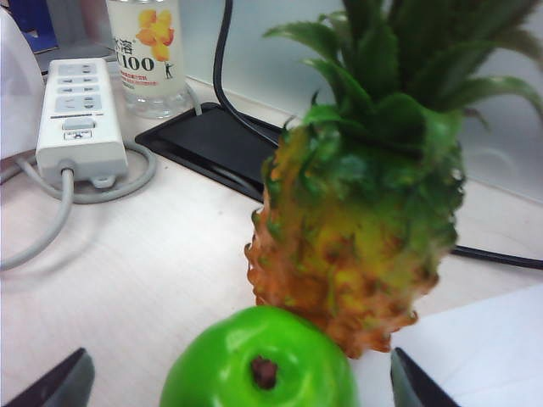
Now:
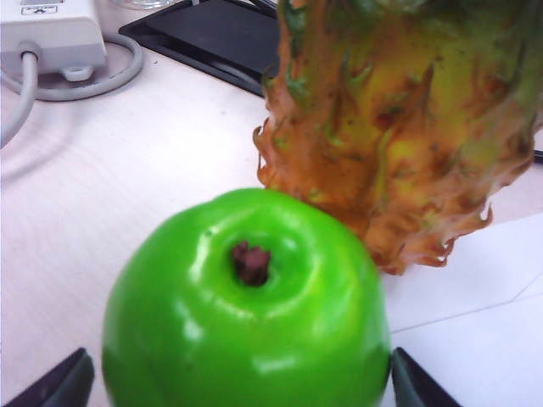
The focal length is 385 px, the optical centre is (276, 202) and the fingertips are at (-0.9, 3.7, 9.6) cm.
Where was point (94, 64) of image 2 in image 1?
[117, 173]
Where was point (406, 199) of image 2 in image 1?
[351, 308]
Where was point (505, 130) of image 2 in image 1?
[409, 265]
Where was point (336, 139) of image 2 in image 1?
[301, 266]
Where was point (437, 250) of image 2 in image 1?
[381, 341]
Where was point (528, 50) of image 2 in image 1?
[412, 222]
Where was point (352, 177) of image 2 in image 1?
[313, 290]
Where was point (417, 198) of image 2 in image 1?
[358, 307]
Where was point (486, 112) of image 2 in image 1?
[393, 256]
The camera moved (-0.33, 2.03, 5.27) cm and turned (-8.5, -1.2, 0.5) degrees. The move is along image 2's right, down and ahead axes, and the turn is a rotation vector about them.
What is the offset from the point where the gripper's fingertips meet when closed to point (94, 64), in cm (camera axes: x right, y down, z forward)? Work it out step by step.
Match in image 1: (117, 173)
Lens distortion: small
Without the rotation = (117, 173) rotated by (8.5, 1.2, -0.5) degrees = (122, 116)
Parallax in y = 116 − 64 = 52 px
Pixels from centre = 116 − 202 = -86 px
Depth = (focal length × move down − pixels from centre × move ahead) / parallax = (385 × 2.03 − (-86) × 5.27) / 52 = (781.55 − (-453.22)) / 52 = 1234.77 / 52 = 23.7 cm
Right of the camera = (x − centre x) × depth / focal length = (94 − 276) × 23.7 / 385 = -11.2 cm
Down from the camera = (y − centre y) × depth / focal length = (64 − 202) × 23.7 / 385 = -8.5 cm
From the fingertips = (right, down, depth) − fingertips = (-11.2, -8.5, 23.7) − (-0.9, 3.7, 9.6) = (-10.3, -12.2, 14.1) cm
If I closed now, would that point be between the fingertips? no
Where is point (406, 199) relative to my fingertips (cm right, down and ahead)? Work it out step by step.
Match in image 1: (351, 308)
Lens distortion: small
Without the rotation = (351, 308) rotated by (8.5, 1.2, -0.5) degrees = (358, 248)
Parallax in y = 248 − 199 = 49 px
Pixels from centre = 248 − 202 = 46 px
Depth = (focal length × move down − pixels from centre × move ahead) / parallax = (385 × 2.03 − 46 × 5.27) / 49 = (781.55 − 242.42) / 49 = 539.13 / 49 = 11.0 cm
Right of the camera = (x − centre x) × depth / focal length = (406 − 276) × 11.0 / 385 = 3.7 cm
Down from the camera = (y − centre y) × depth / focal length = (199 − 202) × 11.0 / 385 = -0.1 cm
From the fingertips = (right, down, depth) − fingertips = (3.7, -0.1, 11.0) − (-0.9, 3.7, 9.6) = (4.6, -3.8, 1.4) cm
If I closed now, would that point be between the fingertips? no
